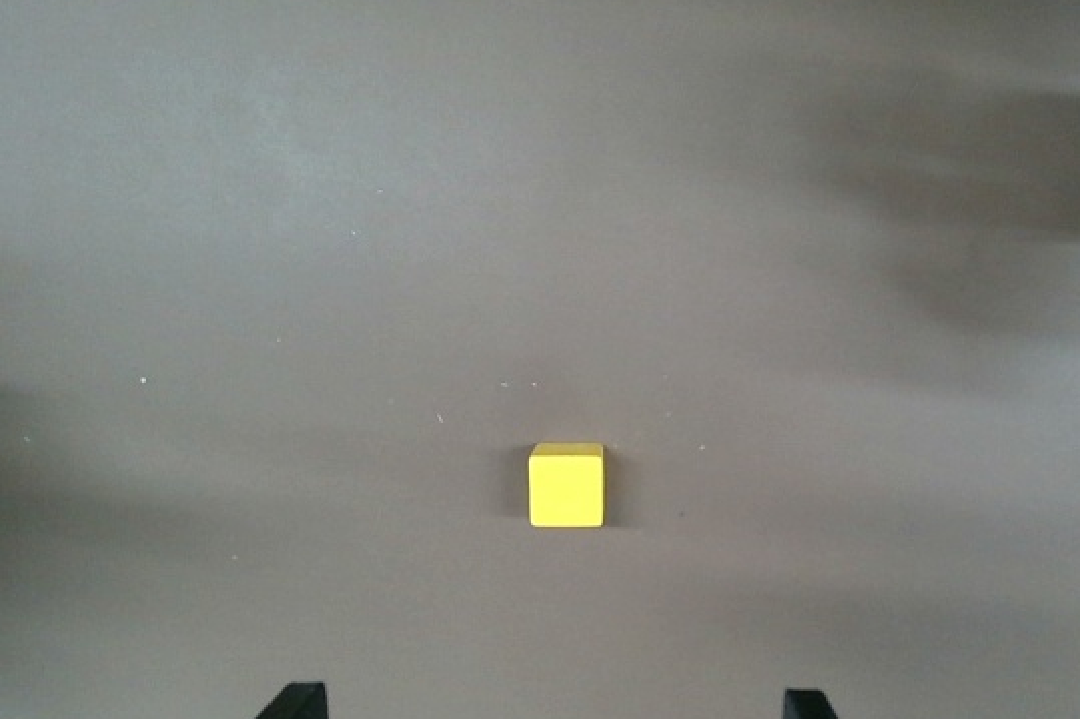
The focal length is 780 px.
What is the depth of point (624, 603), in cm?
59.1
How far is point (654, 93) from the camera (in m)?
0.526
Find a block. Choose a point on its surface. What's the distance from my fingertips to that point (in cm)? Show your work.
Where the fingertips would meet: pixel (563, 707), depth ≈ 16.4 cm
Block: pixel (564, 485), depth ≈ 52.2 cm
Ahead = object depth - fingertip depth = 52.2 - 16.4 = 35.8 cm
Right of the fingertips ≈ -2.3 cm
Down from the fingertips ≈ -2.0 cm
Total distance = √(ahead² + right² + down²) = √(35.8² + (-2.3)² + (-2.0)²) = 35.9 cm
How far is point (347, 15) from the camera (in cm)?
52.0
